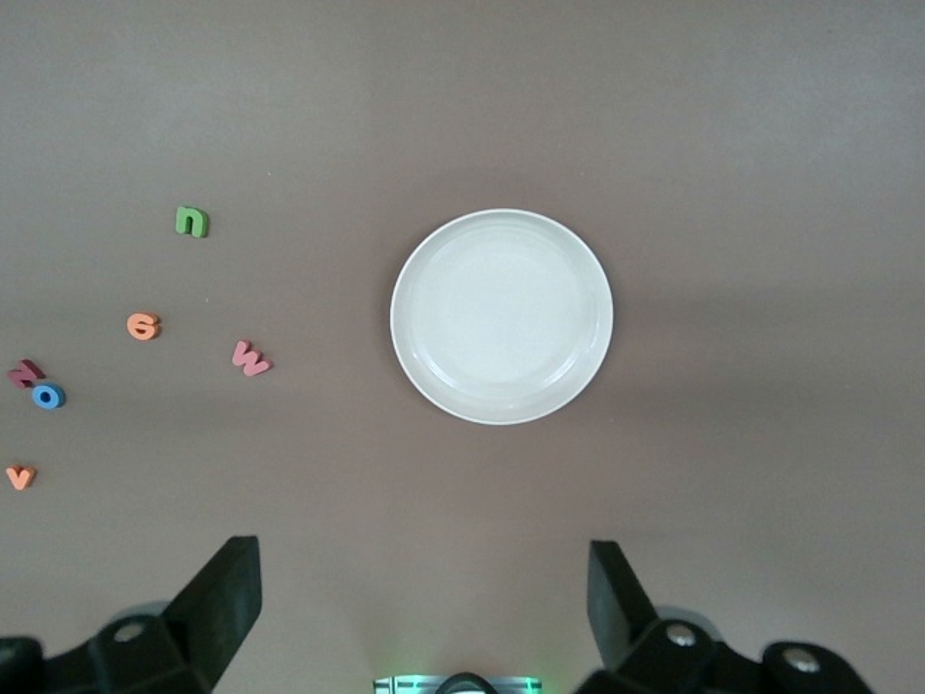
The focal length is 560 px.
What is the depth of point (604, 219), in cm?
49.7
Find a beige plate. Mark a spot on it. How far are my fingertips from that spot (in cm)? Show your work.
Where the fingertips would meet: at (429, 552), depth ~ 16.4 cm
Beige plate: at (502, 317), depth ~ 52.0 cm
Ahead = object depth - fingertip depth = 52.0 - 16.4 = 35.6 cm
Right of the fingertips ~ 4.4 cm
Down from the fingertips ~ -8.9 cm
Distance = sqrt(ahead**2 + right**2 + down**2) = sqrt(35.6**2 + 4.4**2 + (-8.9)**2) = 37.0 cm
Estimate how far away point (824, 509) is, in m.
0.582
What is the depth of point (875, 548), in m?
0.595
